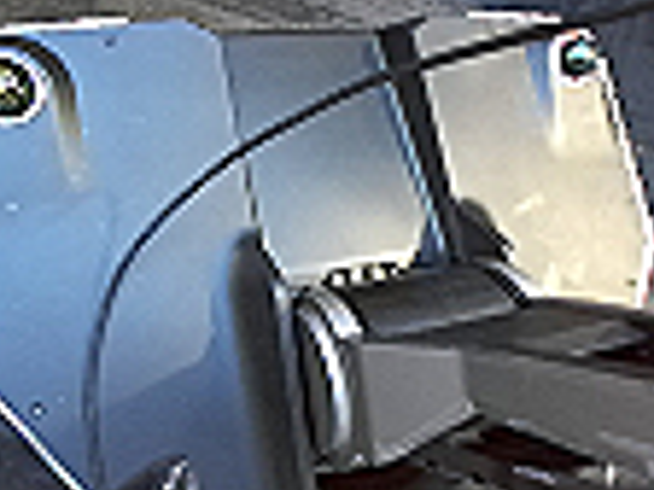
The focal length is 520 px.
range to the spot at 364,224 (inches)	19.4
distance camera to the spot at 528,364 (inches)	9.1
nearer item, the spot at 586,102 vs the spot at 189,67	spot at 189,67
